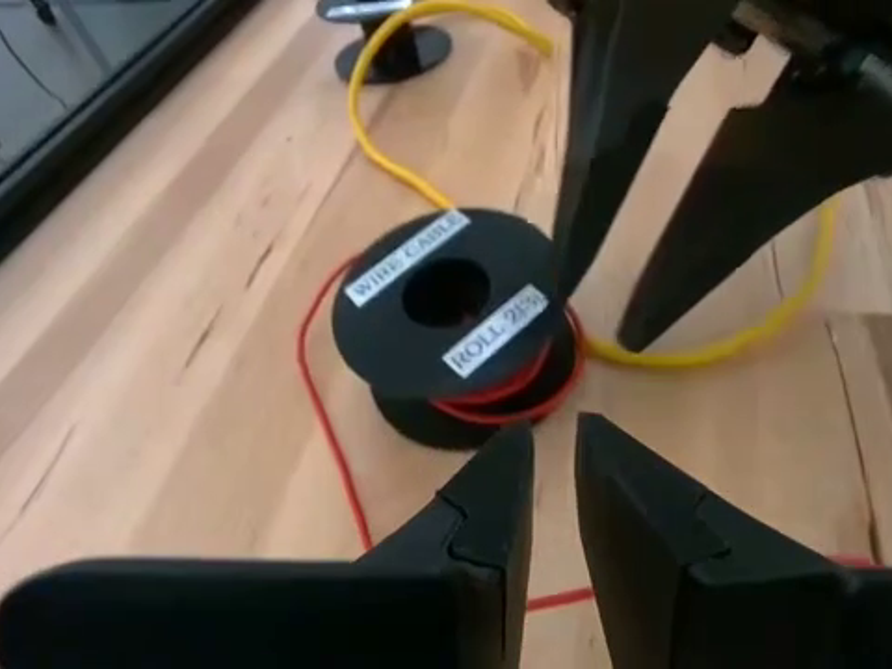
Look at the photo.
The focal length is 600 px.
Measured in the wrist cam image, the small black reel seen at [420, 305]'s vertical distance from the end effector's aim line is 4 millimeters up.
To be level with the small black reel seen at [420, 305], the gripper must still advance 75 millimeters.
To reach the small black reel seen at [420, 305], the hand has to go left.
